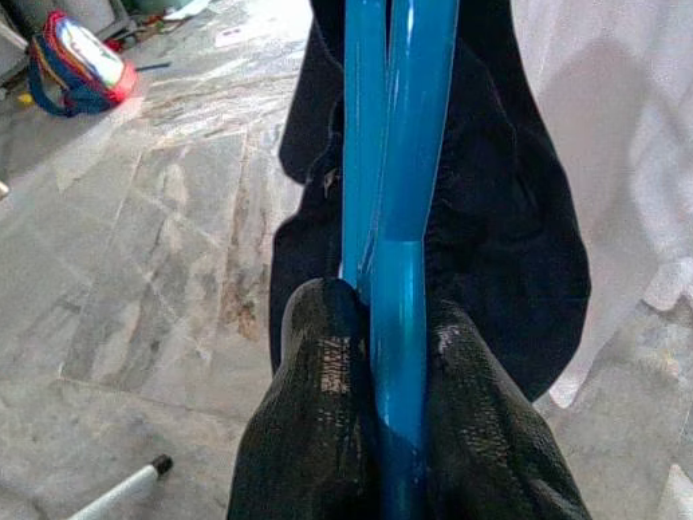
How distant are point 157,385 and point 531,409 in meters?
1.027

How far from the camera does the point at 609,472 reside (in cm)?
77.9

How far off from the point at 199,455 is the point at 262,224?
55.2cm

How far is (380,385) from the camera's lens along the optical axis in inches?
2.69

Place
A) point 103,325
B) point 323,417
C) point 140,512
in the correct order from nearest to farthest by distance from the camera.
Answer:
point 323,417, point 140,512, point 103,325

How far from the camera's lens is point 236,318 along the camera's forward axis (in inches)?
42.46

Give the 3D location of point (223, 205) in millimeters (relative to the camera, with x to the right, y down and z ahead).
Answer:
(-302, -132, 1334)

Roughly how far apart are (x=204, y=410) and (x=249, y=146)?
31.29 inches

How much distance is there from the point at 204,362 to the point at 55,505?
0.329m

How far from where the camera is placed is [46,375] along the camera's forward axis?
1.056m

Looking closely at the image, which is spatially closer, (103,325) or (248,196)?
(103,325)

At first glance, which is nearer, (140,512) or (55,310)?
(140,512)

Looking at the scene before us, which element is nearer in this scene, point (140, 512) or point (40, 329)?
point (140, 512)

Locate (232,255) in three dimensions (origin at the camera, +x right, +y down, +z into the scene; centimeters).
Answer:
(-25.3, -1.0, 120.7)

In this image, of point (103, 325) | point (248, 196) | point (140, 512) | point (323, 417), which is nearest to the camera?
point (323, 417)

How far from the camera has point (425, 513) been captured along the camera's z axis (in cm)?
6.4

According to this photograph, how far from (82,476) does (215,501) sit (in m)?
0.249

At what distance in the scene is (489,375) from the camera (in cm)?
6.7

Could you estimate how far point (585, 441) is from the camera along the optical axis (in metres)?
0.813

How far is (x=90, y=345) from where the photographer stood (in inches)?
42.98

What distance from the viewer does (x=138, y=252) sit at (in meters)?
1.265

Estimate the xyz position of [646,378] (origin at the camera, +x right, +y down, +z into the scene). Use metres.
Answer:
(0.479, 0.190, 0.868)

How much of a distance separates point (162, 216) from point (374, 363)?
135.8cm
